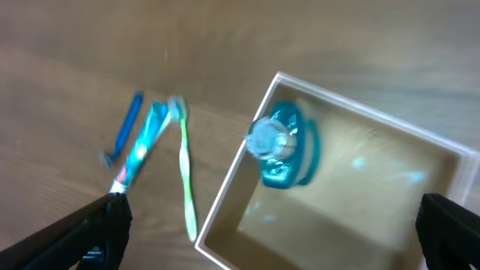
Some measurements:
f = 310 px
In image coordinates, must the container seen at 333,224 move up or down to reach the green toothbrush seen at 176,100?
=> Up
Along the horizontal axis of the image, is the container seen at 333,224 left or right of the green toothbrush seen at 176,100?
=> Right
